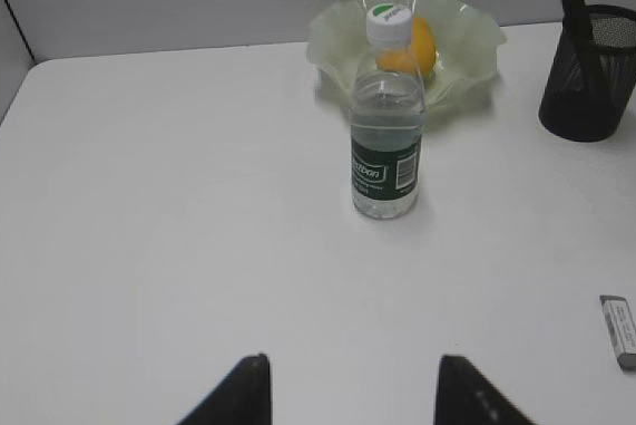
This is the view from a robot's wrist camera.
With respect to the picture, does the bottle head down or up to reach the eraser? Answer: down
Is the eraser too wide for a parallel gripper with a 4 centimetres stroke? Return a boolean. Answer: false
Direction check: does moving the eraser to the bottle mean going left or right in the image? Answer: left
